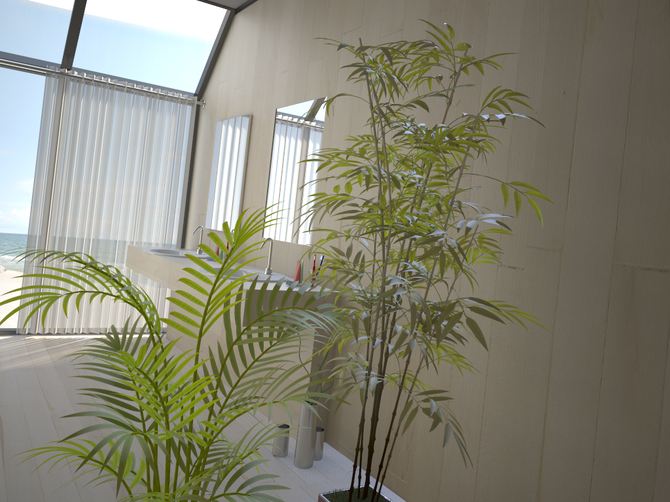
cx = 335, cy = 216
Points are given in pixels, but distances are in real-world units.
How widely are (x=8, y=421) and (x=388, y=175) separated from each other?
7.77ft

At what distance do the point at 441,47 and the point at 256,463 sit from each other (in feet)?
6.04

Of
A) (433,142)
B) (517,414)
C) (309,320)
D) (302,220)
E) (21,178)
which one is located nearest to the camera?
(433,142)

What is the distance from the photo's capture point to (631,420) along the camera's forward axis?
5.46ft

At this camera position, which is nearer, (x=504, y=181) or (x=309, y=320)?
(x=504, y=181)

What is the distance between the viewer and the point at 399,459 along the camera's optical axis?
2486 millimetres

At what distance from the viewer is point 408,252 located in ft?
5.98

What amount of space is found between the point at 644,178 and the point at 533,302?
1.80ft

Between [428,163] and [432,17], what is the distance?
1.16 meters

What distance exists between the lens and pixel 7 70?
1326cm

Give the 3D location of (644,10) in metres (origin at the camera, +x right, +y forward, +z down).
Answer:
(0.94, 1.75, -0.62)

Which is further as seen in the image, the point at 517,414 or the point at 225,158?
the point at 225,158

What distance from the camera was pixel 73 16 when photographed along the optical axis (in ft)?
14.1

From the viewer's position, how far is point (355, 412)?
9.13 feet

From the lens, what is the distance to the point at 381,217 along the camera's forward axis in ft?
5.77

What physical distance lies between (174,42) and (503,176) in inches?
551

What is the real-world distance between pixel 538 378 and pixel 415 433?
0.70 meters

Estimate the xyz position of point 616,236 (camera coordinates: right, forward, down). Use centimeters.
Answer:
(85, 176, 6)

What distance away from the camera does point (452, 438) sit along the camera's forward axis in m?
2.24

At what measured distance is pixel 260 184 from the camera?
13.0ft

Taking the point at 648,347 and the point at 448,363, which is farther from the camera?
the point at 448,363

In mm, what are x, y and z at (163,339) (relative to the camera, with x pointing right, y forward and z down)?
(-1449, 4887, 1041)

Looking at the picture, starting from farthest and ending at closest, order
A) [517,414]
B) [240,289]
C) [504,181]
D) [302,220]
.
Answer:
[302,220], [504,181], [517,414], [240,289]
